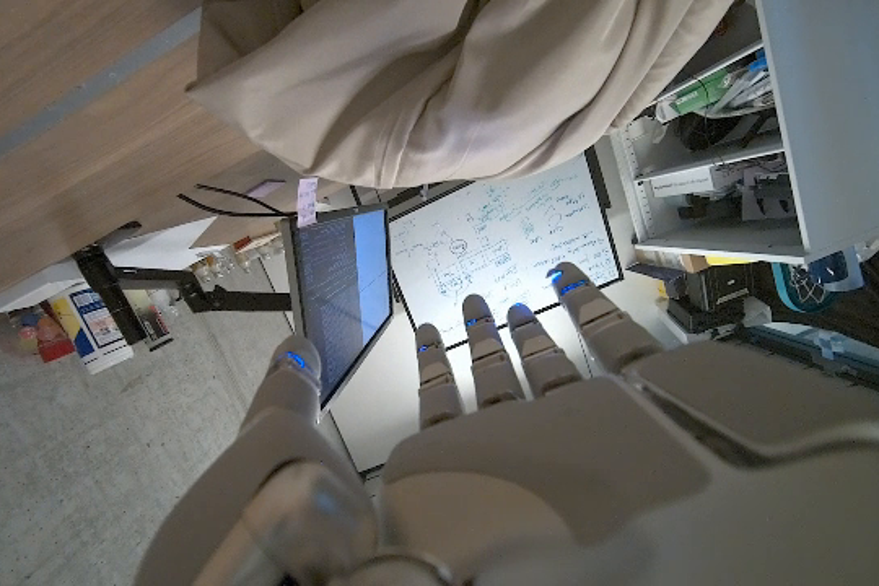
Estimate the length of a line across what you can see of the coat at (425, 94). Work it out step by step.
Physical span ≈ 29.0 cm
Endpoints: (189, 94), (655, 94)
Span in the image = 655 − 189 = 466 px
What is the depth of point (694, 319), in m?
1.928
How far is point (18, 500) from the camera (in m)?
0.850
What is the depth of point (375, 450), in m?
2.651
